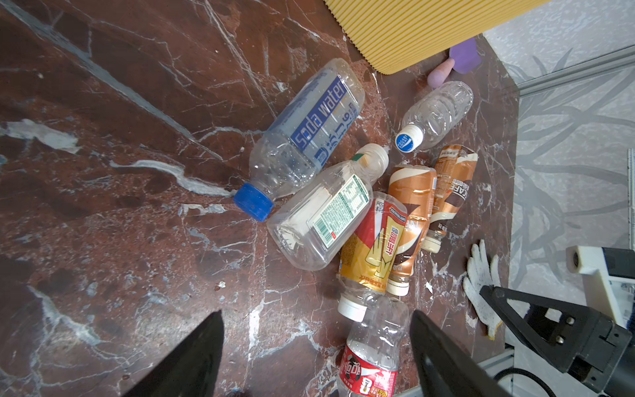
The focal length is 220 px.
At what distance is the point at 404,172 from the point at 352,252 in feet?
0.400

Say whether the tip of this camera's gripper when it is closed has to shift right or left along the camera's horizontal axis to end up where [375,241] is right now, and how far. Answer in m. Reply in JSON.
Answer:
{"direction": "right", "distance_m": 0.065}

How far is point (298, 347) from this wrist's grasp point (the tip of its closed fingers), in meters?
0.188

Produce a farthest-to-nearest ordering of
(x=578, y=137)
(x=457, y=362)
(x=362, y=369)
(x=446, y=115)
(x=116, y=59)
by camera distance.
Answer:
(x=578, y=137)
(x=446, y=115)
(x=362, y=369)
(x=116, y=59)
(x=457, y=362)

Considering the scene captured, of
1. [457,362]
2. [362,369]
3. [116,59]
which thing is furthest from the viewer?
[362,369]

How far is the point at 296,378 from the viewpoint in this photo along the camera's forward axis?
0.810 ft

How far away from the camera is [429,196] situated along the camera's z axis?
28.3cm

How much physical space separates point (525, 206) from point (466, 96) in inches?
20.81

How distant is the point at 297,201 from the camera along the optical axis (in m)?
0.197

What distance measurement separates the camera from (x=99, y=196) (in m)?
0.160

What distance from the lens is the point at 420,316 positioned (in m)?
0.088

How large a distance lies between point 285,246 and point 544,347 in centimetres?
28.7

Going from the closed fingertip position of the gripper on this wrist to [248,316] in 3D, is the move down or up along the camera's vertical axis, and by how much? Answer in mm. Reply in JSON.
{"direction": "down", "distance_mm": 58}

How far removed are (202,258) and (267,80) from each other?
6.88 inches

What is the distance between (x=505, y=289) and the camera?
0.269 metres

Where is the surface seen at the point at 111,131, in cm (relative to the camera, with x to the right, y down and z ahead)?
(-15.1, -4.6, 16.4)

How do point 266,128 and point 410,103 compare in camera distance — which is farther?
point 410,103

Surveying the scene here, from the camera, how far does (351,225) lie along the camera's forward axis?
0.688ft

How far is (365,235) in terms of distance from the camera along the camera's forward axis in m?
0.243

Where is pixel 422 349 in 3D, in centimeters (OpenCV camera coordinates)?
(3.9, 5.3, 8.3)

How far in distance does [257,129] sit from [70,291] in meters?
0.180

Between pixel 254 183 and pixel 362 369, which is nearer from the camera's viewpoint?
pixel 254 183

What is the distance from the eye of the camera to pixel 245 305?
21.7 centimetres

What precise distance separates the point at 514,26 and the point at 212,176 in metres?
0.779

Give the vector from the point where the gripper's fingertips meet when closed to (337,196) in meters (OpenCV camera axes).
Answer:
(0.020, -0.052, 0.107)

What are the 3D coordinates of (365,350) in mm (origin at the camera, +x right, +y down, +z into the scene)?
(54, 158, 246)

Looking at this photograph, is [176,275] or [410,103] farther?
[410,103]
